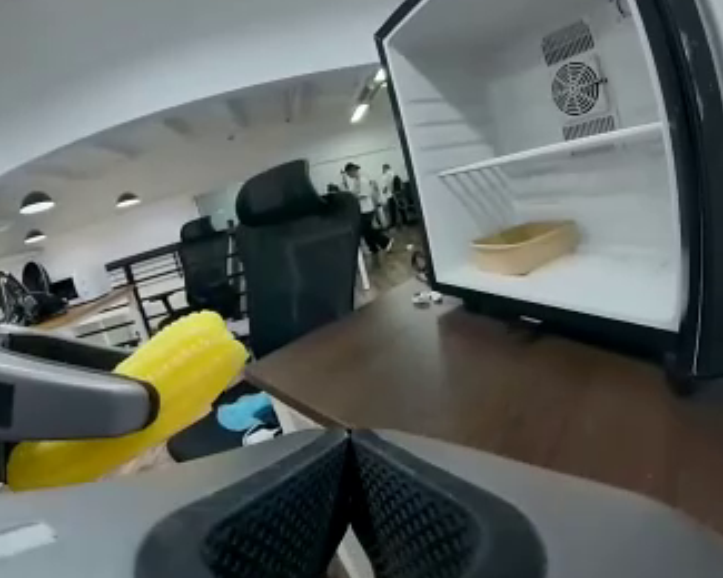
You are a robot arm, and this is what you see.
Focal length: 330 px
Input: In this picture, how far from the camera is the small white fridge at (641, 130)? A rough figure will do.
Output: ~0.25 metres
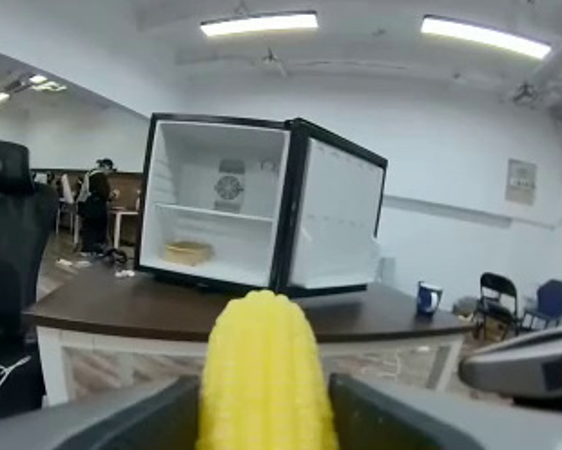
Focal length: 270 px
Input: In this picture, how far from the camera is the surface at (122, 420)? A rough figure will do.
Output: ~0.06 metres
